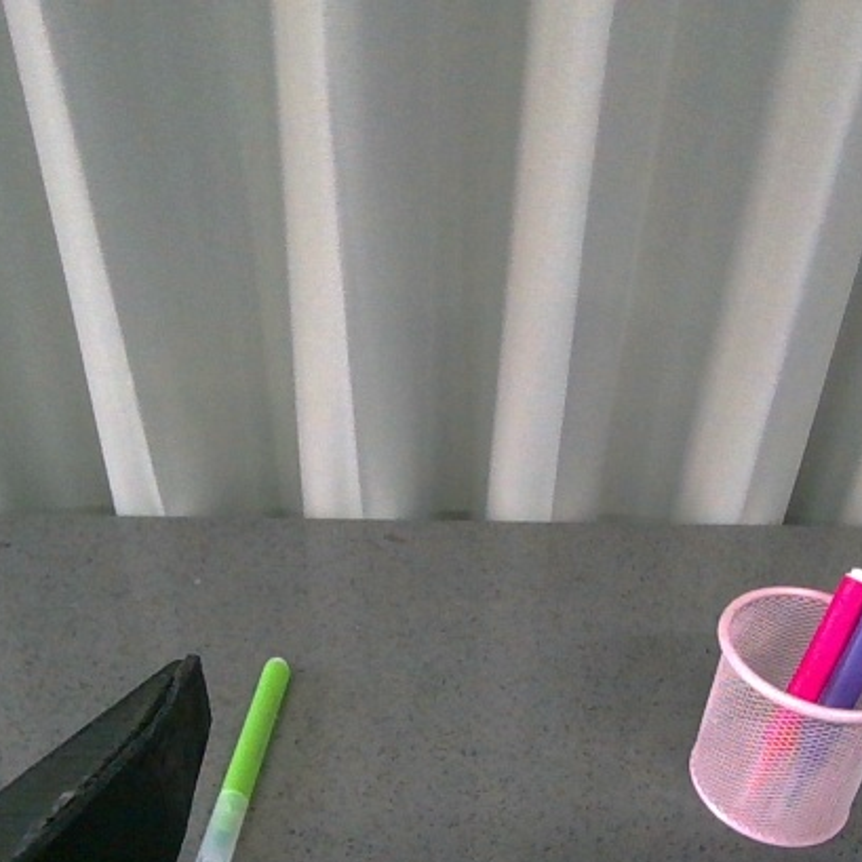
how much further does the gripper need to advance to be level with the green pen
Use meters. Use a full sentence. For the fingertips to be even with the green pen, the arm must advance 0.205 meters.
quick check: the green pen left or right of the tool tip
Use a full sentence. Relative to the end effector, the green pen falls on the left.
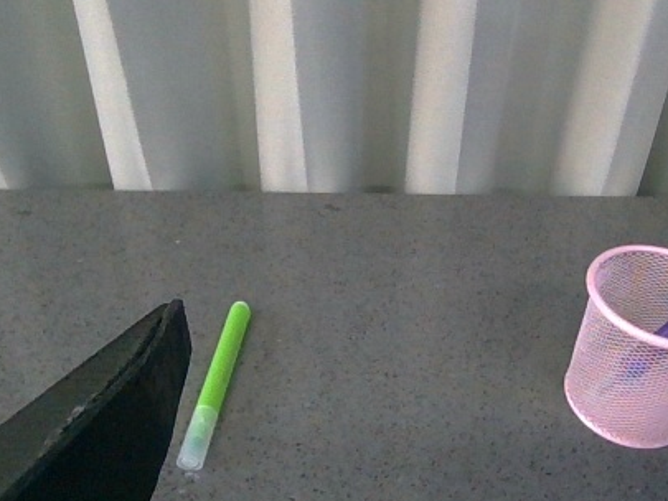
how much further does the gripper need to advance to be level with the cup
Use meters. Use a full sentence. For the fingertips to be even with the cup, the arm must advance 0.199 meters.
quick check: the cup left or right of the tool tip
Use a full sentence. Relative to the end effector, the cup falls on the right.
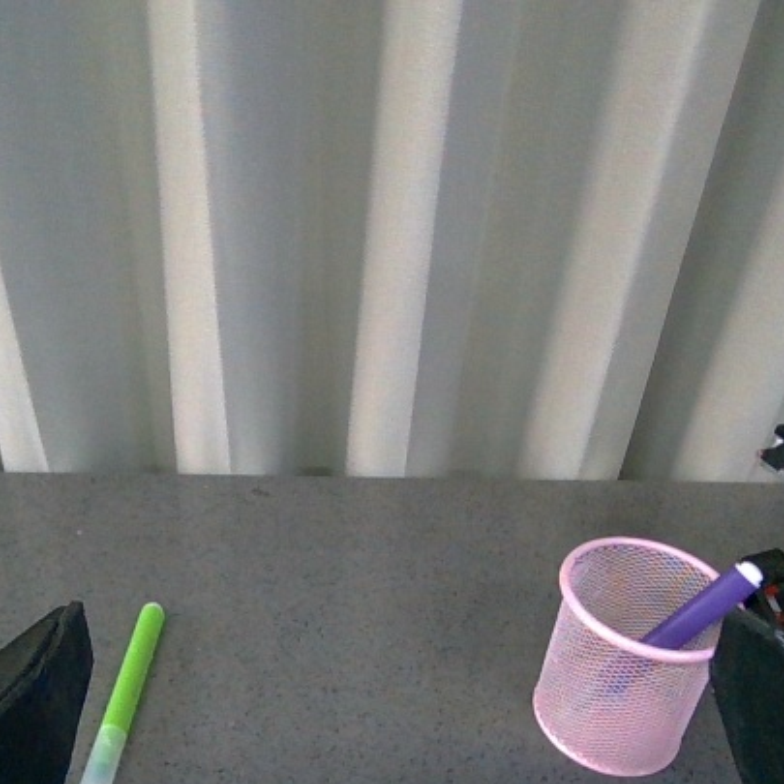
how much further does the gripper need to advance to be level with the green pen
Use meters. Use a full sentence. For the fingertips to be even with the green pen, the arm must advance 0.212 meters.
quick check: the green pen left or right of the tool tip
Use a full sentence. Relative to the end effector, the green pen falls on the left.
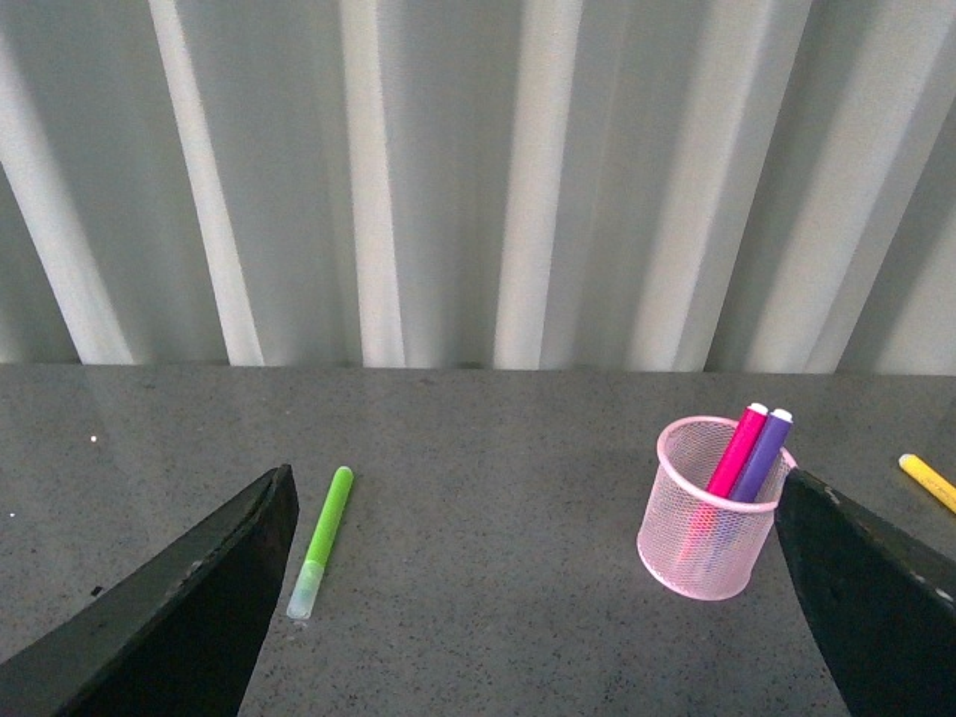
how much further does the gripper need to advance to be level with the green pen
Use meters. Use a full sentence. For the fingertips to be even with the green pen, the arm must advance 0.207 meters.
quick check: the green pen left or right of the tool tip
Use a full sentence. Relative to the end effector, the green pen falls on the left.
